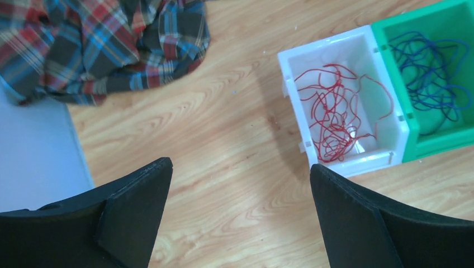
estimated width of the white box at (347, 49) ... 119 mm
length estimate for the white box at (347, 49) ... 181 mm
the white box at (347, 49) to the green box at (443, 20) dist ... 130 mm
